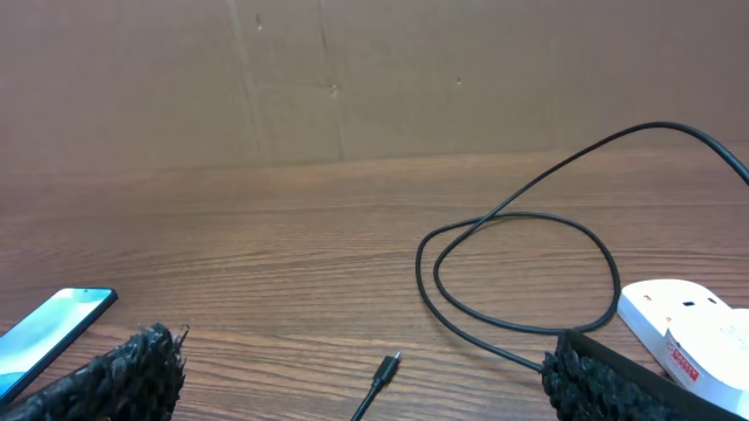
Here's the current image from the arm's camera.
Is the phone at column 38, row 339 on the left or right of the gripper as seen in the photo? Left
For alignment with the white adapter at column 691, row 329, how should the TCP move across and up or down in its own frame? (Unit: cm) Right: 20.5 cm, down: 10.0 cm
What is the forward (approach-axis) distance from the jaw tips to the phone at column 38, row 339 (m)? 0.195 m
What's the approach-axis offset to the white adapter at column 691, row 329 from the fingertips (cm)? 11.8 cm
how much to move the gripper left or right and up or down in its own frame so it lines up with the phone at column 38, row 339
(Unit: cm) Left: 31.3 cm, down: 18.6 cm
